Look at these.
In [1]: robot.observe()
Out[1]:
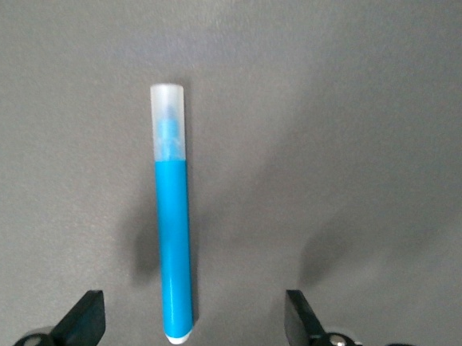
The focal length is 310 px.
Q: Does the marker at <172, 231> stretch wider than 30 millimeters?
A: no
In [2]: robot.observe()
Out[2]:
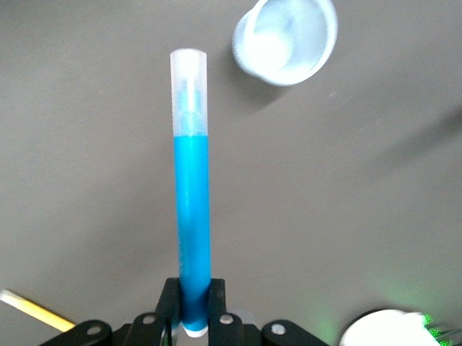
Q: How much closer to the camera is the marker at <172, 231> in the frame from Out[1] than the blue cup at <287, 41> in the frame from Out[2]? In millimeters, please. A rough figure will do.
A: 237 millimeters
